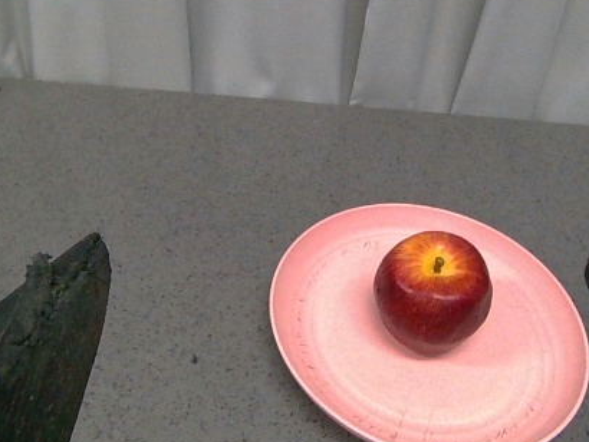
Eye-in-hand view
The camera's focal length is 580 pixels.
**Question:** Do you know how wide the apple is in mm?
**Answer:** The estimated width of the apple is 81 millimeters.

**Question:** How far back from the lens is the apple in mm?
**Answer:** From the viewpoint of this photo, the apple is 374 millimeters away.

**Question:** Tell me how far into the scene the plate sits, measured from the camera. (in mm)
**Answer:** From the viewpoint of this photo, the plate is 426 millimeters away.

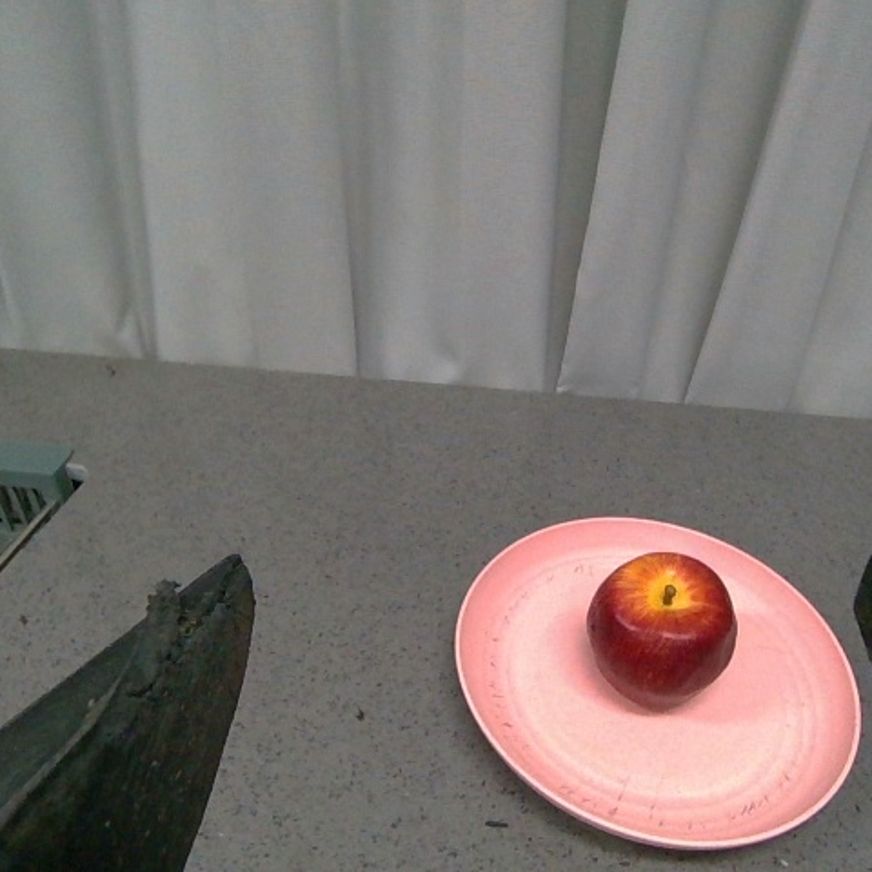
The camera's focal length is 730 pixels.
**Question:** How far back from the lens is the plate in mm?
**Answer:** From the viewpoint of this photo, the plate is 405 millimeters away.

**Question:** Tell me how far into the scene the apple sits, measured from the camera. (in mm)
**Answer:** From the viewpoint of this photo, the apple is 374 millimeters away.

